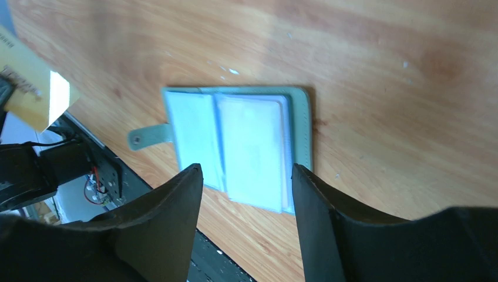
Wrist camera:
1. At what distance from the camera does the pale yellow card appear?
around 0.206 m
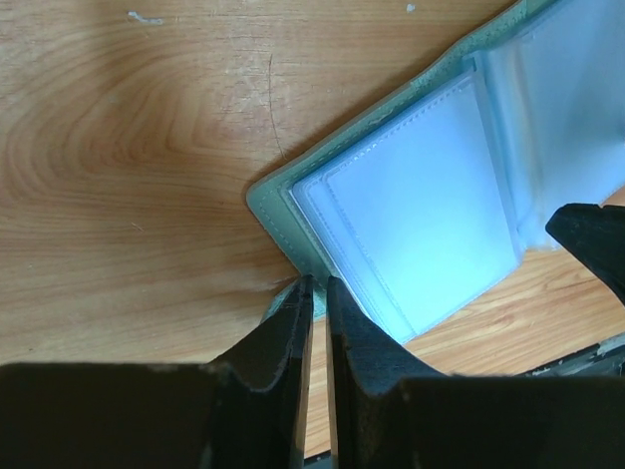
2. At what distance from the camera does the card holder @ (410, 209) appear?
around 0.145 m
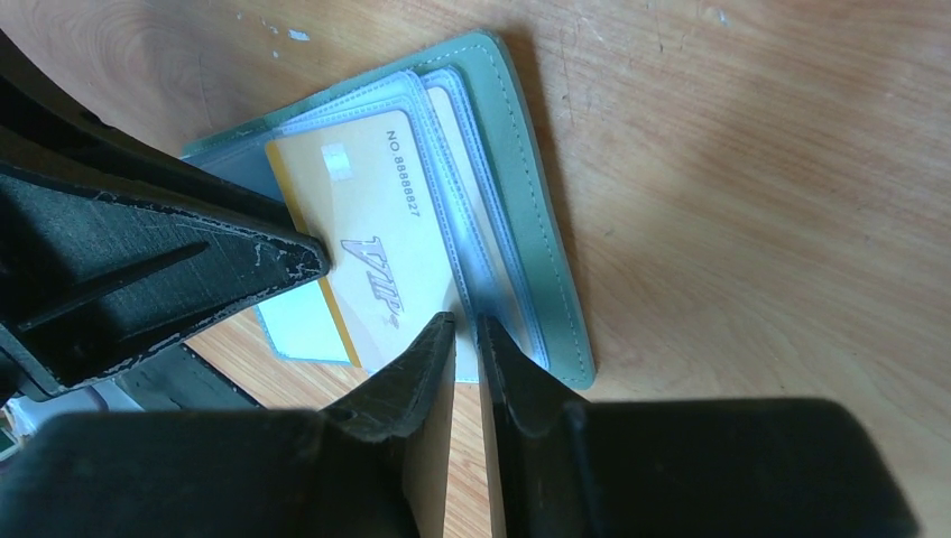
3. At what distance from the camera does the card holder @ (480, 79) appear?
around 0.116 m
